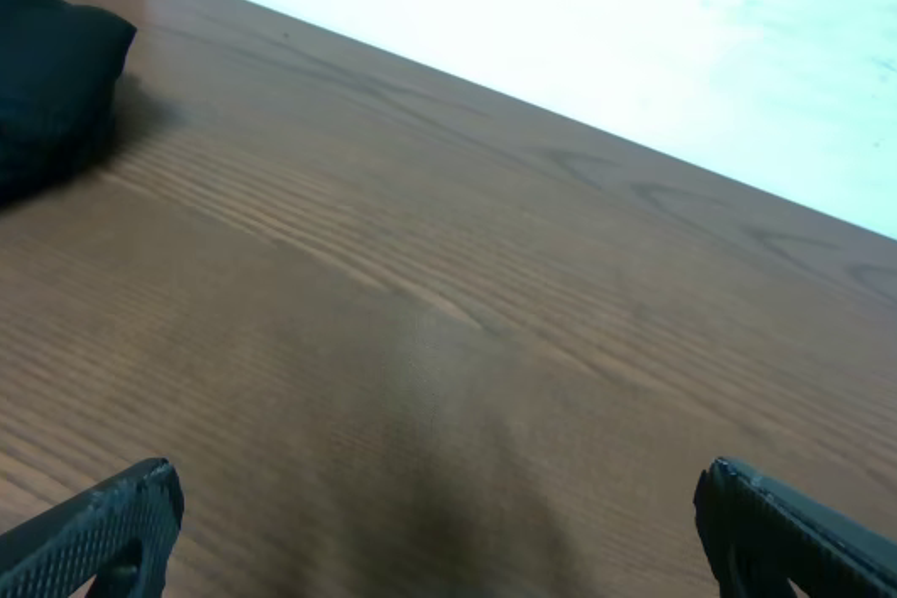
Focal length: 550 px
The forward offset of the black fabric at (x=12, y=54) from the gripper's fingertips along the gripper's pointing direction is 25.1 cm.
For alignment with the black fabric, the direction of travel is left.
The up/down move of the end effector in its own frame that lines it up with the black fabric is 6.0 cm up.
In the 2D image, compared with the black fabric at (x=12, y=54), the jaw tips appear lower.
